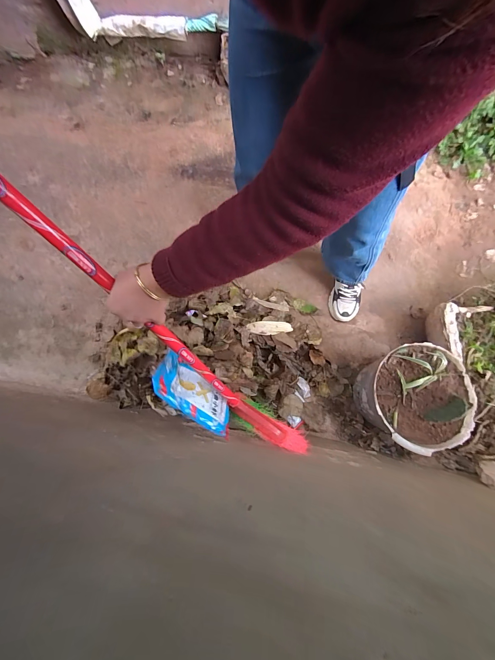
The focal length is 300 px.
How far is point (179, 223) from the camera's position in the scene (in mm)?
1129

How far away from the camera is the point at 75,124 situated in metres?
1.23

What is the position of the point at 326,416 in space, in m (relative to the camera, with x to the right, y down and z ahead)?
(0.245, 0.269, 0.947)

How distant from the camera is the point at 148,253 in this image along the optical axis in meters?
1.09

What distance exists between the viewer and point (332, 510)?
1.285 feet

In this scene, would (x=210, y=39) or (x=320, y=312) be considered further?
(x=210, y=39)

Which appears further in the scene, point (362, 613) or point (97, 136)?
point (97, 136)

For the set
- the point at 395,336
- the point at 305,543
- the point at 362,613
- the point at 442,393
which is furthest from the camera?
the point at 395,336

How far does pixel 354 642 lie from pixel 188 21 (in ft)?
5.80

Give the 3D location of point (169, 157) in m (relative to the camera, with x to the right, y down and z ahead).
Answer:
(-0.323, -0.716, 1.196)

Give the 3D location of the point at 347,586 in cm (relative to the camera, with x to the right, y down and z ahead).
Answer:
(8.2, 21.0, 25.8)

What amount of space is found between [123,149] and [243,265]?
1.23 m

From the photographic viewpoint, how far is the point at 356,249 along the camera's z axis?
721 mm

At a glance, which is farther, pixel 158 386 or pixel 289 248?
pixel 158 386

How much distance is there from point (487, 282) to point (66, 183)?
1.68 m

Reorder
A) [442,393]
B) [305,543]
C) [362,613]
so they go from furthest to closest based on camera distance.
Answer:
1. [442,393]
2. [305,543]
3. [362,613]

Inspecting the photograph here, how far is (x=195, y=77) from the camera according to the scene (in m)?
1.28

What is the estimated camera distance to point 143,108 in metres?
1.28

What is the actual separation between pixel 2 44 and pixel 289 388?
198.9 cm

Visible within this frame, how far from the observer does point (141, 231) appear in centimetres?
109.8

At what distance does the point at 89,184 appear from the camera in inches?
45.30

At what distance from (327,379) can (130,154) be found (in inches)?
46.99

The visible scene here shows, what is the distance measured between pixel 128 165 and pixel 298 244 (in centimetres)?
120.0
